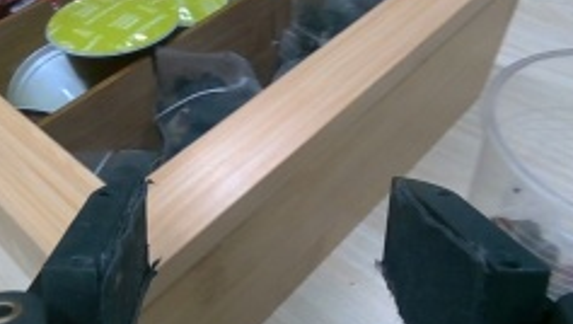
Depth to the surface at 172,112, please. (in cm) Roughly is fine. 20cm
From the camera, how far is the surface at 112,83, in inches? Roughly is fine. 7in
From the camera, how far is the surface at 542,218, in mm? 140mm
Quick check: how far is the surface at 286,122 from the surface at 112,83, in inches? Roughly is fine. 3in
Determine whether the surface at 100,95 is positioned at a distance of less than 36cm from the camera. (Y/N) Y
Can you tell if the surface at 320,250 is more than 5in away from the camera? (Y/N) Y
